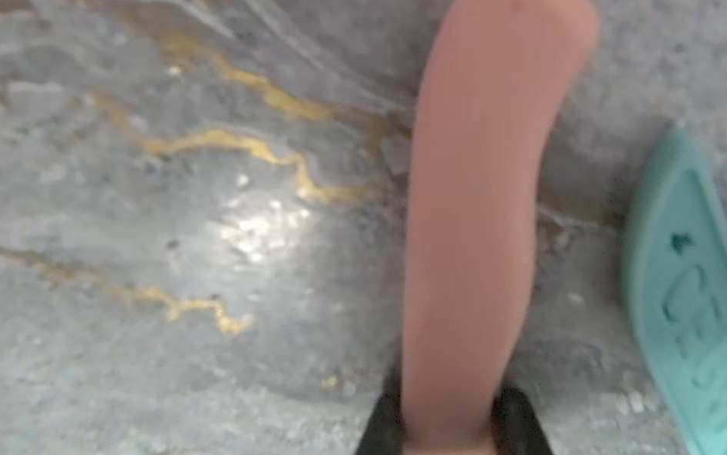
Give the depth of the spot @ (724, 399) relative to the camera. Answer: 8.4 centimeters
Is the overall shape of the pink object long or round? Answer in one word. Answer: Long
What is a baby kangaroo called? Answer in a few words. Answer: A joey
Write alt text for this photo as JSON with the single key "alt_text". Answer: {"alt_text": "A long pink object at a dark gripper, with part of a teal object to the right, above a grey marbled surface with golden veins"}
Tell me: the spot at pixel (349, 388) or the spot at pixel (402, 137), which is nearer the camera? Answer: the spot at pixel (402, 137)
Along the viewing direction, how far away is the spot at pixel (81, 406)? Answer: 11.0 centimeters
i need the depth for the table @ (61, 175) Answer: 8.4 centimeters
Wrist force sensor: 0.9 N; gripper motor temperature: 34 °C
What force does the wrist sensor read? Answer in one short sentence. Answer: The wrist force sensor reads 0.9 N.
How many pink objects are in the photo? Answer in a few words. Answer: One pink object
